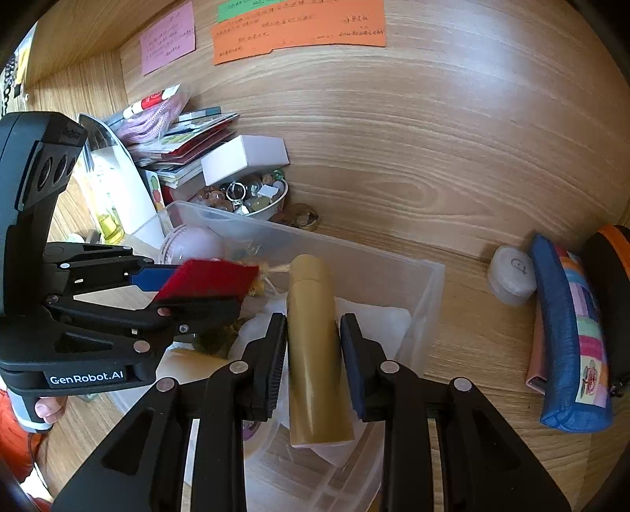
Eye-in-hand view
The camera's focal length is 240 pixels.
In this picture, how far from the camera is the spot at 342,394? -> About 9.4 centimeters.
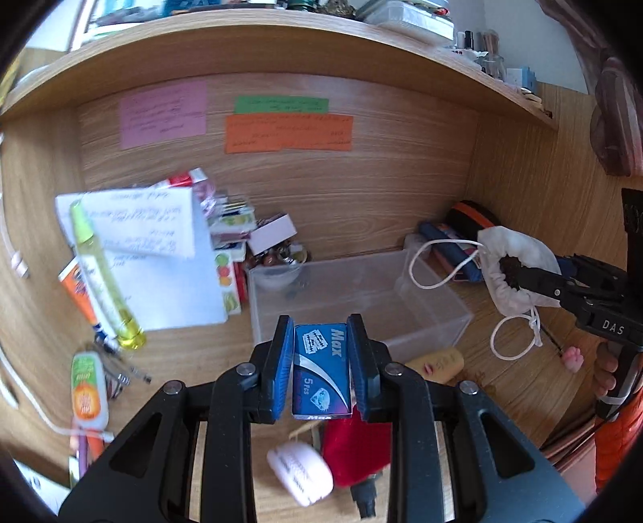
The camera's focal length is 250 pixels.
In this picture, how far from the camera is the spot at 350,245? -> About 49.1 centimeters.
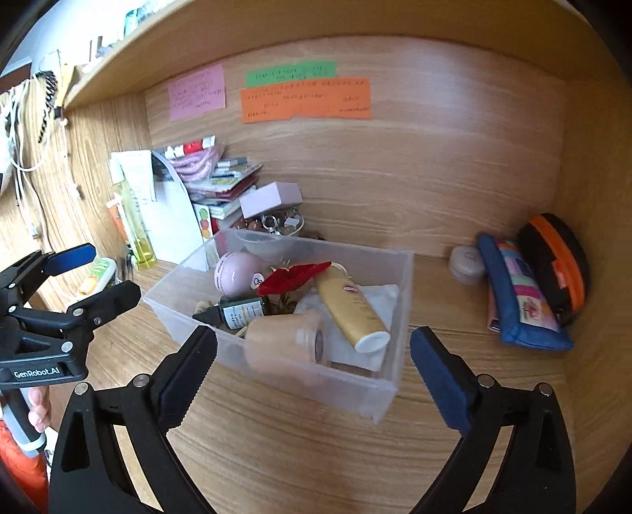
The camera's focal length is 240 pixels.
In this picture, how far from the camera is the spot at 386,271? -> About 27.0 centimeters.
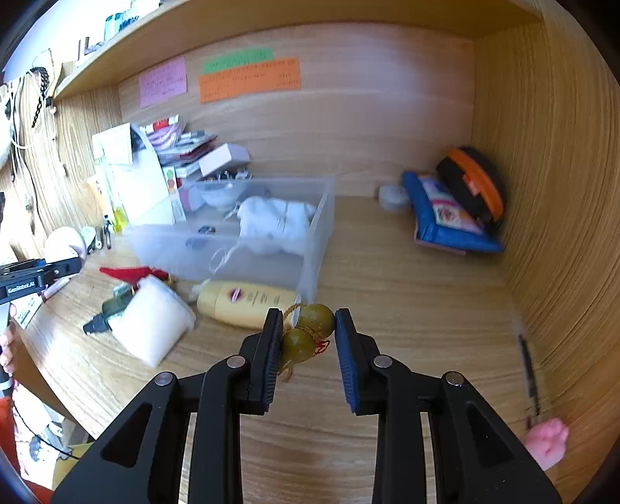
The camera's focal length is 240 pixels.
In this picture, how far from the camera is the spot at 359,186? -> About 43.2 centimeters.
